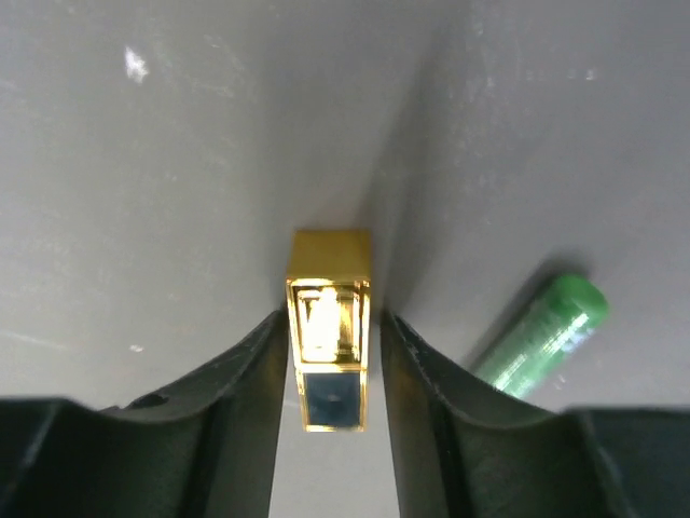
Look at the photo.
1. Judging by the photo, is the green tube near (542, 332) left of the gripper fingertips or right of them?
right
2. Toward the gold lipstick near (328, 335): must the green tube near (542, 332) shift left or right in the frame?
left
